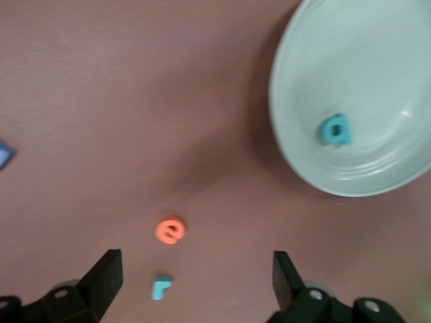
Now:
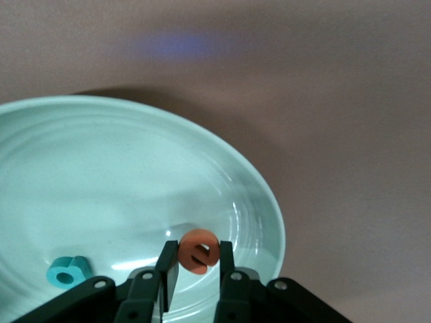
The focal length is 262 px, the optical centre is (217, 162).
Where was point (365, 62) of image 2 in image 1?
out of view
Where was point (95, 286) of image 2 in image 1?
on the gripper
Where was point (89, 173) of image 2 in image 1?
[343, 34]
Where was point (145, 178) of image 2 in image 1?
[376, 26]
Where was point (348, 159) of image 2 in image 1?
out of view
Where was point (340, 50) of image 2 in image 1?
out of view
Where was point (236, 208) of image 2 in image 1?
out of view
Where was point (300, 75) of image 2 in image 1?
out of view
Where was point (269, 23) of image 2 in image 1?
out of view
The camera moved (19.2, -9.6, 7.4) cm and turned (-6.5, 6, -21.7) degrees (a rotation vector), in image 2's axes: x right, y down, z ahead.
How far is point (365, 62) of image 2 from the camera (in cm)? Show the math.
Match in image 1: out of view, so can't triangulate
Estimated depth ≈ 13.5 cm
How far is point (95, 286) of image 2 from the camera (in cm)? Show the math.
Match in image 1: it moves with the camera, so can't triangulate
Estimated depth ≈ 10.8 cm
